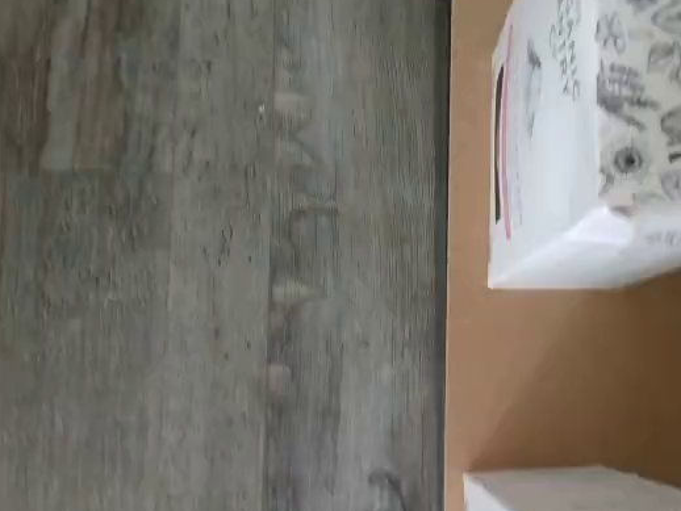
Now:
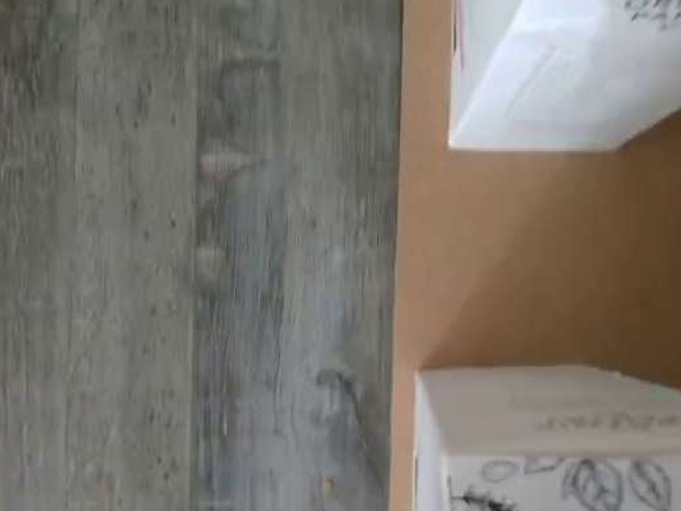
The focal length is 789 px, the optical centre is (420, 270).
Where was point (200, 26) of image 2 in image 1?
[273, 183]
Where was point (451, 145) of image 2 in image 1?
[490, 286]
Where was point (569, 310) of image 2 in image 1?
[589, 421]
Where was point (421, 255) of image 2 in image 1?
[467, 376]
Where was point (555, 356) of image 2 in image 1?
[579, 460]
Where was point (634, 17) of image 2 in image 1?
[651, 241]
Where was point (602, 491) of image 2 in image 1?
out of view
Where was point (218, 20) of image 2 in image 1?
[288, 177]
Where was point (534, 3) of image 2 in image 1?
[583, 229]
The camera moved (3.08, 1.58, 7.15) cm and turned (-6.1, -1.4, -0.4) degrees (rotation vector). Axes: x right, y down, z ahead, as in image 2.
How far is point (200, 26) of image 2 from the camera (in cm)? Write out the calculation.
Same point in image 1: (273, 183)
Lens distortion: small
Without the rotation = (273, 183) rotated by (6.1, 1.4, 0.4) degrees = (291, 96)
Shift in x = 291 − 200 = 91 px
Pixels from centre = 291 − 420 = -129 px
Depth = (focal length × move right − pixels from centre × move ahead) / shift = (789 × 3.08 − (-129) × 7.15) / 91 = (2430.12 − (-922.35)) / 91 = 3352.47 / 91 = 36.8 cm
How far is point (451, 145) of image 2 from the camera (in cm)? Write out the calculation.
Same point in image 1: (490, 286)
Lens distortion: small
Without the rotation = (490, 286) rotated by (6.1, 1.4, 0.4) degrees = (510, 202)
Shift in x = 510 − 451 = 59 px
Pixels from centre = 510 − 420 = 90 px
Depth = (focal length × move right − pixels from centre × move ahead) / shift = (789 × 3.08 − 90 × 7.15) / 59 = (2430.12 − 643.5) / 59 = 1786.62 / 59 = 30.3 cm
